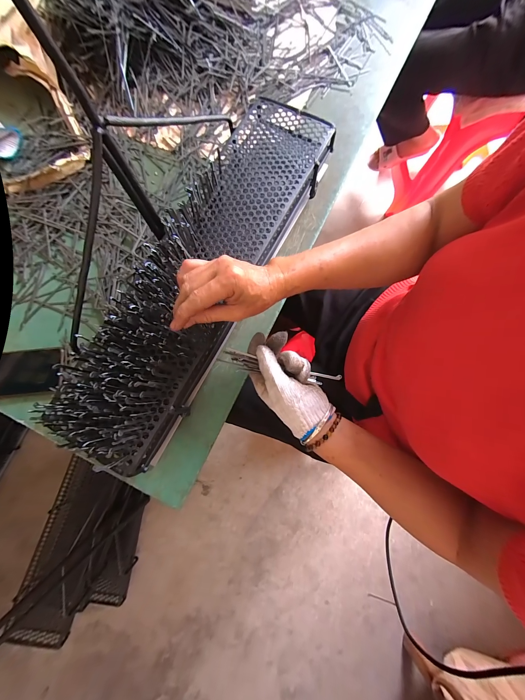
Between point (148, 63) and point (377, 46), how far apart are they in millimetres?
512

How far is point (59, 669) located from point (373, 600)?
3.686 ft

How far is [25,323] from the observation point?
429 mm

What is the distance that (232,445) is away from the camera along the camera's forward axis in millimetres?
957

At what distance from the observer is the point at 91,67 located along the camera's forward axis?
1.678 feet

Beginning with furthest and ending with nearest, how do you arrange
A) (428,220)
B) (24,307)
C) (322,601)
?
(322,601), (24,307), (428,220)

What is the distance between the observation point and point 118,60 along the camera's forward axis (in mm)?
495

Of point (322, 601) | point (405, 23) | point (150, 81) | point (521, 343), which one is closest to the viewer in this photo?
point (521, 343)

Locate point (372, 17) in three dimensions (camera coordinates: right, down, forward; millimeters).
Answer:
(257, -780, 575)

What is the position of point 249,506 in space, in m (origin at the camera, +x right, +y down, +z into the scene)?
(-0.048, 0.587, 0.920)

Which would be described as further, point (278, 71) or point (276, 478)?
point (276, 478)

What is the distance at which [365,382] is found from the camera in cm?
35.8

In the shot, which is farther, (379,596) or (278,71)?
(379,596)

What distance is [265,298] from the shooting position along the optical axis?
275mm

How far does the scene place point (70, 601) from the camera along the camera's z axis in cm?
66.9

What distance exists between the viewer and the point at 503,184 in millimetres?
206

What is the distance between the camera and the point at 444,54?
62.9 cm

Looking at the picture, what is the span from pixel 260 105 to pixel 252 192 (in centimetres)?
17.7

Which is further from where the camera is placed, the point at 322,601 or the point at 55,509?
the point at 322,601

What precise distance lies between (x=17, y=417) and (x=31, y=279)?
24.6cm

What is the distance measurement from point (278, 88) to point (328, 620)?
62.86 inches

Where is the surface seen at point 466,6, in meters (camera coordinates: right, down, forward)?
(0.595, -1.003, 0.716)

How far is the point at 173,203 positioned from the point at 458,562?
671 mm
